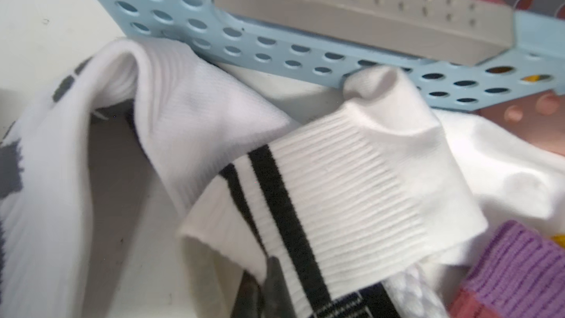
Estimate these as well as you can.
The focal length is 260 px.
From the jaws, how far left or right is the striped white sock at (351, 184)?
The left/right displacement of the striped white sock at (351, 184) relative to the tool tip is 41 mm to the right.
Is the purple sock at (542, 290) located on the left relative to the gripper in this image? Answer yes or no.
No
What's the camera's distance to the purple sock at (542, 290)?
The purple sock at (542, 290) appears at a camera distance of 119 mm.
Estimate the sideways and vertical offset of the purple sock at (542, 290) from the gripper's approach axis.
The sideways and vertical offset from the gripper's axis to the purple sock at (542, 290) is 128 mm to the right and 30 mm down.
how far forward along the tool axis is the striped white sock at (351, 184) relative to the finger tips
The approach depth from the fingertips to the striped white sock at (351, 184) is about 29 mm.
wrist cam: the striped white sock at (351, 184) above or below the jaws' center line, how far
In gripper coordinates, the vertical delta from the gripper's pointing axis to the striped white sock at (351, 184) is 12 mm up.
